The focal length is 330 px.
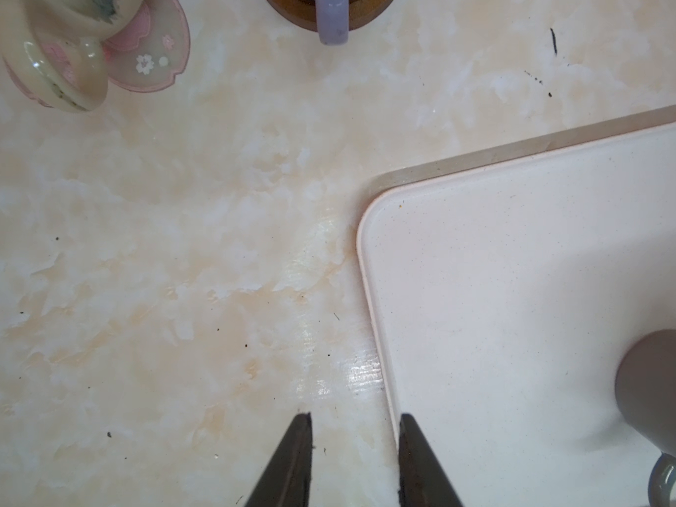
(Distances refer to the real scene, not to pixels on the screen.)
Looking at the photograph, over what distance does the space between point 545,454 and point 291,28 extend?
1.112ft

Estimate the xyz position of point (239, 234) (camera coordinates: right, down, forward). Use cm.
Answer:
(-6.8, -1.3, 23.6)

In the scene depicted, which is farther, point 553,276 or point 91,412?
point 91,412

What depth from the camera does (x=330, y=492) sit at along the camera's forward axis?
10.35 inches

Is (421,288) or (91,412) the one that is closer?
(421,288)

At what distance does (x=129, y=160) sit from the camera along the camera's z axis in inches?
9.13

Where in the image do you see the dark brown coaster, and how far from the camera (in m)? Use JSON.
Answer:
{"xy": [297, 12], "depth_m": 0.204}

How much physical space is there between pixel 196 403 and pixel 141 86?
0.212 metres

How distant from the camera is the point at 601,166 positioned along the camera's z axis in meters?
0.216

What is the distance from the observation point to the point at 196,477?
265 mm

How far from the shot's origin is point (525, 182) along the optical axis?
22.0 centimetres

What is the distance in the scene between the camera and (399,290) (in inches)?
9.24

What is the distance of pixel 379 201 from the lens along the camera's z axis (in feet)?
0.715

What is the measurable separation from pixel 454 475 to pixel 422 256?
0.160 meters

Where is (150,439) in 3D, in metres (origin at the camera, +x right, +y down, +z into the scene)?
(-0.140, 0.130, 0.262)

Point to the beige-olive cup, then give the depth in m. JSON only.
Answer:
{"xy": [40, 12], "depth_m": 0.154}

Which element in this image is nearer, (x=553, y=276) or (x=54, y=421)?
(x=553, y=276)

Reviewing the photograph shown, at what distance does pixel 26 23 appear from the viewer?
0.146 meters

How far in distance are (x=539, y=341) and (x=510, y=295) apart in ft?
0.129

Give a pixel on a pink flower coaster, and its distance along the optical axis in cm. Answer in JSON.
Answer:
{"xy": [154, 52], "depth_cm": 22.0}
